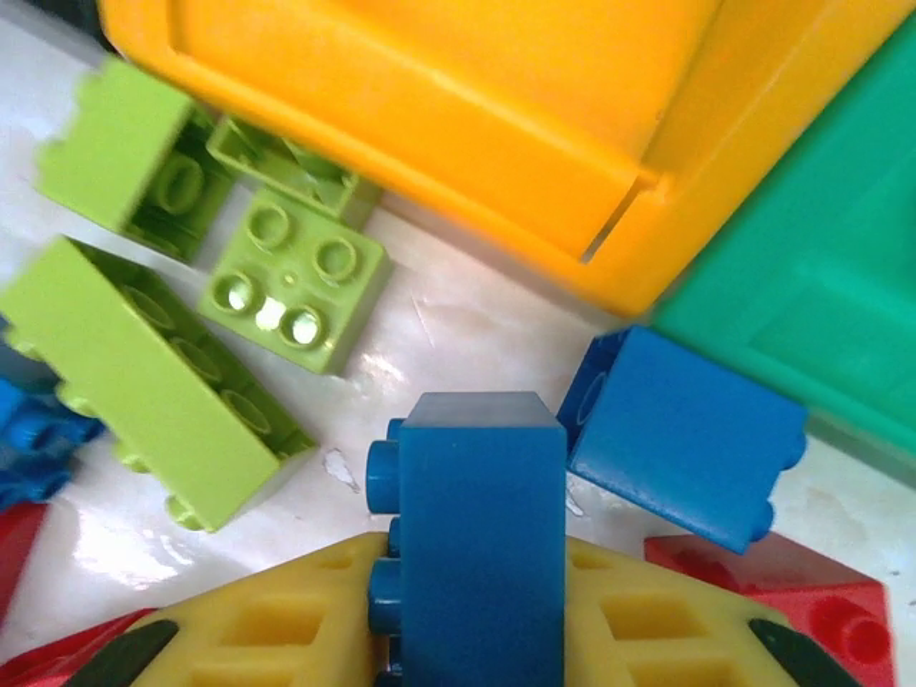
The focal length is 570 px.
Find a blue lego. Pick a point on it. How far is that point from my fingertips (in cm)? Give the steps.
Where the fingertips would meet: at (462, 562), depth ≈ 9.3 cm
Blue lego: at (673, 432), depth ≈ 10.7 cm
Forward = object depth - fingertip depth = 10.7 - 9.3 = 1.4 cm
Right of the fingertips ≈ 4.0 cm
Down from the fingertips ≈ -2.0 cm
Straight-line distance = √(forward² + right² + down²) = √(1.4² + 4.0² + (-2.0)²) = 4.7 cm
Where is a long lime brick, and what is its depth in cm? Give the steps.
Location: (195, 422)
Opposite edges: (35, 261), (256, 492)
Apparent size = √((256 - 35)² + (492 - 261)²) = 320 px
Physical size ≈ 6.2 cm
Depth = focal length × physical size / apparent size = 570 × 6.2 / 320 = 11.0 cm
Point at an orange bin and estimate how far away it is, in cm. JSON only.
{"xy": [468, 100], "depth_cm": 9.8}
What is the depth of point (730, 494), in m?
0.11
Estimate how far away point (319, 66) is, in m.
0.10
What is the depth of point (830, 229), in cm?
8.8
